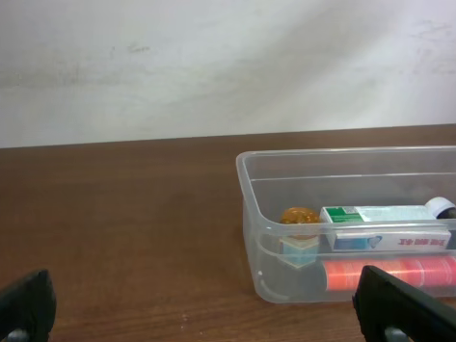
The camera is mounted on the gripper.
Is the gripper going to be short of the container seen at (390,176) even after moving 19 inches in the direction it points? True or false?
false

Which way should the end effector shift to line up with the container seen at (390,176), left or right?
right

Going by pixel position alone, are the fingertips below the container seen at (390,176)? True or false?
true

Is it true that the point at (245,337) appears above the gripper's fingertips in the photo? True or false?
false

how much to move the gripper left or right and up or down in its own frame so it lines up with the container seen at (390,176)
right by 8.5 inches, down by 3.6 inches

